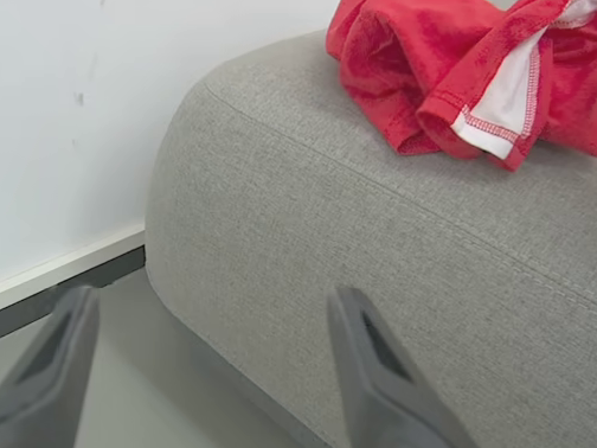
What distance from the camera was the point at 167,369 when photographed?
0.600 m

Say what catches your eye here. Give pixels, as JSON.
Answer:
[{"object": "white stitched band", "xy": [513, 96]}]

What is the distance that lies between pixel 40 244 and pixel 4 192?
0.079 m

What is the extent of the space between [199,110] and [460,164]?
0.201 m

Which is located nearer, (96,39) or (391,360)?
(391,360)

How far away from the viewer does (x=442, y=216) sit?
373 millimetres

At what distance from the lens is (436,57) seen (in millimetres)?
383

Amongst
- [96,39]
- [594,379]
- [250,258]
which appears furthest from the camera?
[96,39]

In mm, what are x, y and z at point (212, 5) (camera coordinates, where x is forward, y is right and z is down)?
(618, -90, -230)

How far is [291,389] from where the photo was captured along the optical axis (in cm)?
45.1

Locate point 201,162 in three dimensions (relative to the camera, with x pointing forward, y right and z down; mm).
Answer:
(449, -75, -48)

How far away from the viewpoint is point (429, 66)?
0.380 metres

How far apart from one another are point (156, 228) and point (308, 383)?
0.616ft

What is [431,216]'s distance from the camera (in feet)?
1.230

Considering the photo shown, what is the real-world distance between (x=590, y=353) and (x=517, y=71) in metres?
0.173

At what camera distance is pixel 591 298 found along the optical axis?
34.0 centimetres

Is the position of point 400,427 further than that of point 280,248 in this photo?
No

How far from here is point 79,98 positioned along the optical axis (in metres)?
0.533
